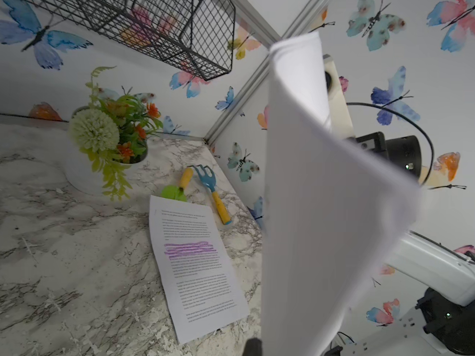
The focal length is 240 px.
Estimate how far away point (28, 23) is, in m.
0.391
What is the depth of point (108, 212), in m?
0.488
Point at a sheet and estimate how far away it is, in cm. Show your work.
Location: (205, 299)
Opposite edges: (178, 201), (214, 330)
Size in pixels = sqrt((214 - 178)^2 + (330 - 201)^2) = 134 px
Real size: about 29.7 cm
Depth = focal length * real size / size in pixels = 240 * 29.7 / 134 = 53.2 cm
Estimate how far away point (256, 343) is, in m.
0.085
